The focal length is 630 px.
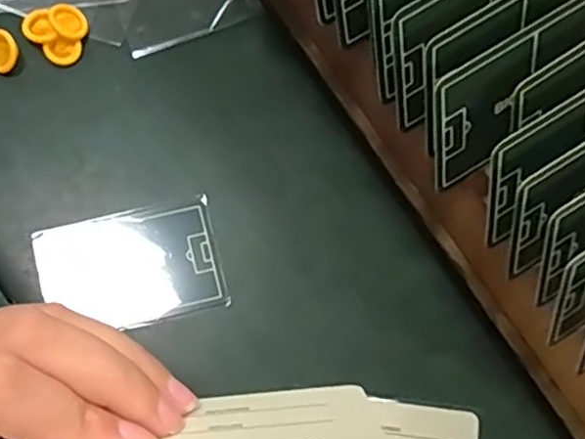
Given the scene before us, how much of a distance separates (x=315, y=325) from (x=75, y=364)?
0.539 feet

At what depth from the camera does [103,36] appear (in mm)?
331

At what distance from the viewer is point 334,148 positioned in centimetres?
33.1

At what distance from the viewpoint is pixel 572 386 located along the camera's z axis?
11.47 inches

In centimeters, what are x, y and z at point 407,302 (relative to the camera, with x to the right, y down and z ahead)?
(5.4, 4.1, 31.7)

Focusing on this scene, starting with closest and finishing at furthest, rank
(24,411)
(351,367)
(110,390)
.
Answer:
(24,411), (110,390), (351,367)

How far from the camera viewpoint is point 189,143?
1.050 feet

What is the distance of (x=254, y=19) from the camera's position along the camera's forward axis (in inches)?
13.44

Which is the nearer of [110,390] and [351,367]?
[110,390]

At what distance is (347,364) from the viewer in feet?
1.000

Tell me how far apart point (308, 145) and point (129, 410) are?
193mm

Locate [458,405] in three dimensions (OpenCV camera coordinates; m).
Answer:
(0.076, 0.088, 0.306)

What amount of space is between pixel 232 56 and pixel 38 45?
3.98 inches

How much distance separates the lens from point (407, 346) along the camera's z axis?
31.0 cm

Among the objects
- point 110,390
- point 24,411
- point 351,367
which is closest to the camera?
point 24,411

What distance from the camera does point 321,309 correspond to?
31.1cm

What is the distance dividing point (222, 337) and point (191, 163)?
0.089 meters

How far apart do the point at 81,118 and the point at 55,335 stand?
18.6cm

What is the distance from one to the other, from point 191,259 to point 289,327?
0.058 meters

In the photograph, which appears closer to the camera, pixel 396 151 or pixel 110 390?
pixel 110 390

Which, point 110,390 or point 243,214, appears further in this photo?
point 243,214

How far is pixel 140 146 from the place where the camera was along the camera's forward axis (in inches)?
12.45

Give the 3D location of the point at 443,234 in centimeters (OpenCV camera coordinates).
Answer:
(6.7, 0.8, 30.4)
